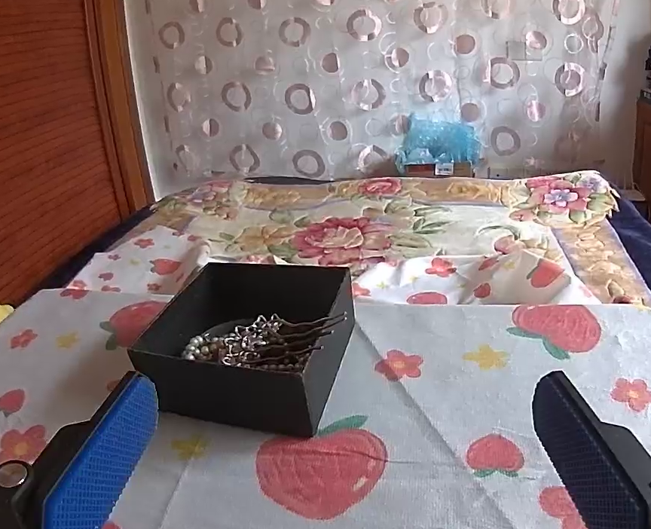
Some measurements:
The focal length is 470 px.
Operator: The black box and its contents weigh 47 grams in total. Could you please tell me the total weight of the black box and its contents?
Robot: Together they weigh 47 grams.
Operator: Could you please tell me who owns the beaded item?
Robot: The photo can't show that.
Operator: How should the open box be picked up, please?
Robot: Keep it level, gripping opposite sides gently.
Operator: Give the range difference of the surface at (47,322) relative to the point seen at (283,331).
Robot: 10 centimeters.
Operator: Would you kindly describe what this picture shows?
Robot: An open black box holding beads and metal accessories sits on a strawberry-print cloth between two gripper fingers, with a floral bed cover and a circle-patterned curtain behind it.
